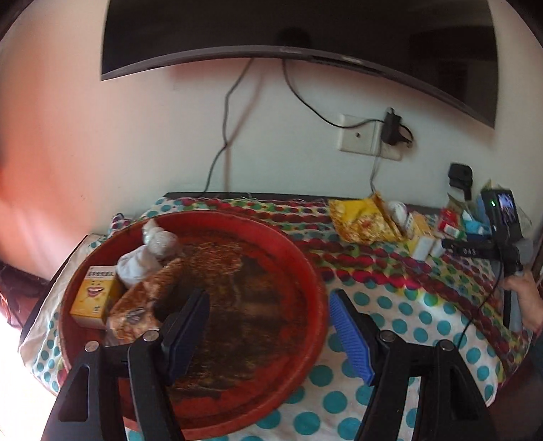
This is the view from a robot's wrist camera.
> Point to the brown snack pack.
(x=143, y=296)
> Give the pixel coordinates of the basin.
(x=319, y=296)
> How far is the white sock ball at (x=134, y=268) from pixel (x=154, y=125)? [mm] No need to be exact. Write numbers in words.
three hundred sixty-two millimetres
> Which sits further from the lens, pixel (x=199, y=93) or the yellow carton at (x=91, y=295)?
pixel (x=199, y=93)
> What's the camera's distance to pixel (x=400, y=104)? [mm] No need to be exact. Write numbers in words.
four hundred ten millimetres
